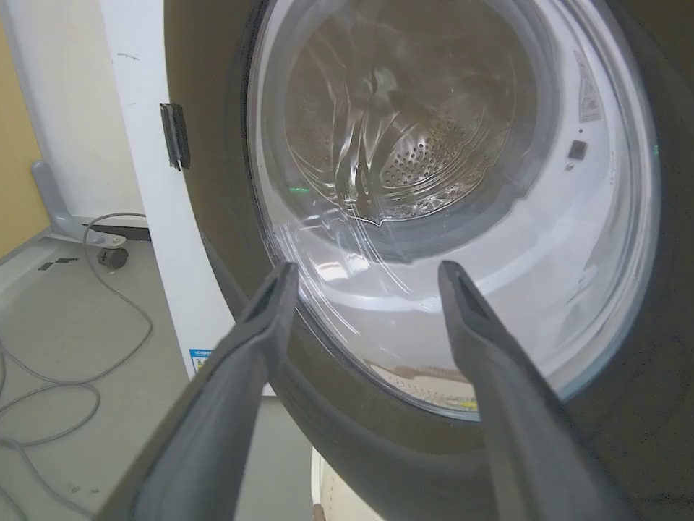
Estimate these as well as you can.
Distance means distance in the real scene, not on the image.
The estimated distance from pixel column 5, row 257 to pixel column 114, row 367 is 17.1 inches.
In this photo, of pixel column 43, row 336 and pixel column 68, row 257, the one closer to the camera is pixel column 43, row 336.
Seen from the camera, pixel column 152, row 349 lies at a depth of 29.1 inches.
Between pixel column 24, row 463 and pixel column 152, row 349, the distance is 9.9 inches.
